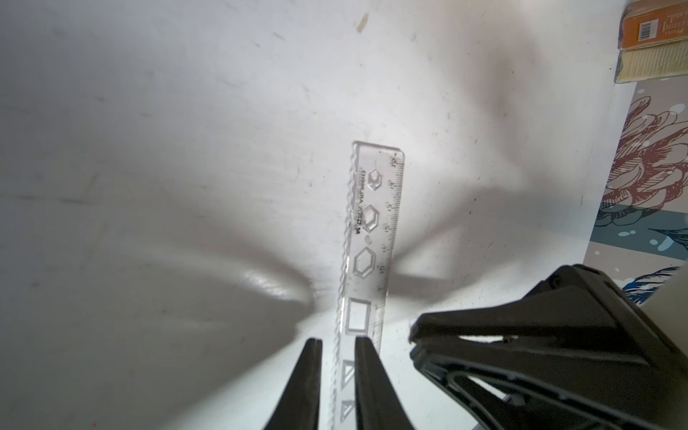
(1) Tell me the distance from the camera to pixel (623, 276). Tell me briefly.
Solution: I'd say 53.3 cm.
(2) Depth comparison between pixel (376, 93) and pixel (173, 333): which is farther? Tell me briefly.
Solution: It would be pixel (376, 93).
(3) the depth at pixel (289, 401)? Tell me briefly.
Solution: Depth: 6.4 cm.
(4) Estimate how far from the lens pixel (362, 141) is. Tell me briefly.
Solution: Pixel (362, 141) sits about 9.9 cm away.
(5) Report the depth value at pixel (162, 253). Tell me briefly.
Solution: Estimated at 6.8 cm.
